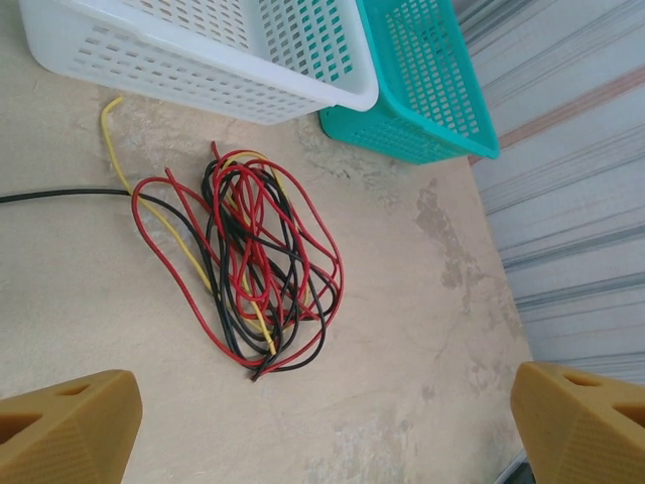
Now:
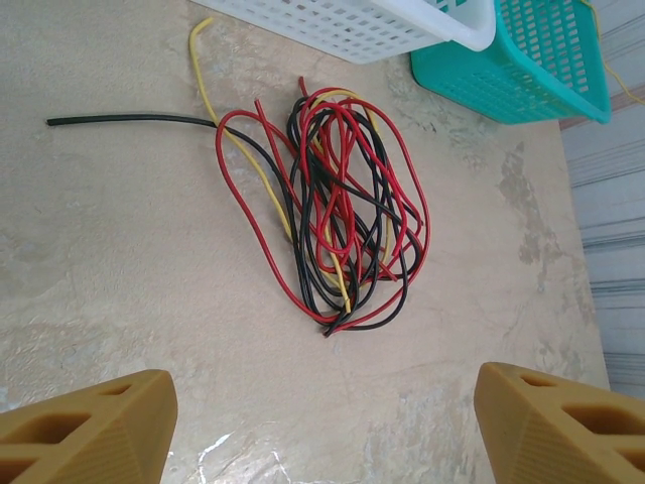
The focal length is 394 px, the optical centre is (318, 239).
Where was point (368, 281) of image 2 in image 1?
[291, 323]
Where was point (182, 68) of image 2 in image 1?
[95, 144]
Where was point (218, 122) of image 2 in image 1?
[132, 190]
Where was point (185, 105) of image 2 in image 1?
[99, 178]
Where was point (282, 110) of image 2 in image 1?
[196, 173]
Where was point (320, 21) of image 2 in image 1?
[223, 95]
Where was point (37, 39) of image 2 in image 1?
out of view
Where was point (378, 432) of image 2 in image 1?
[315, 468]
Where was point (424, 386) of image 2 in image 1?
[359, 417]
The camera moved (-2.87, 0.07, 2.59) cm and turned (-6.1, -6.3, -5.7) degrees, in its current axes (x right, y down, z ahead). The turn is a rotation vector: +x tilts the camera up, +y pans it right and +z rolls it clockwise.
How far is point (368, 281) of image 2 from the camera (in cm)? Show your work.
In image 1: (291, 323)
Lens distortion: small
With the camera's turn undone = (291, 323) rotated by (6.1, 6.3, 5.7) degrees = (328, 279)
Disparity in x = 328 - 368 = -40 px
Pixels from centre = 328 - 318 = 10 px
Depth = (focal length * move right - pixels from centre * move ahead) / disparity = (394 * (-2.87) - 10 * 2.59) / (-40) = (-1130.78 - 25.9) / (-40) = -1156.68 / (-40) = 28.9 cm
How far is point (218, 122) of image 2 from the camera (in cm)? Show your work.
In image 1: (132, 190)
Lens distortion: small
With the camera's turn undone = (132, 190) rotated by (6.1, 6.3, 5.7) degrees = (187, 134)
Disparity in x = 187 - 218 = -31 px
Pixels from centre = 187 - 318 = -131 px
Depth = (focal length * move right - pixels from centre * move ahead) / disparity = (394 * (-2.87) - (-131) * 2.59) / (-31) = (-1130.78 - (-339.29)) / (-31) = -791.49 / (-31) = 25.5 cm
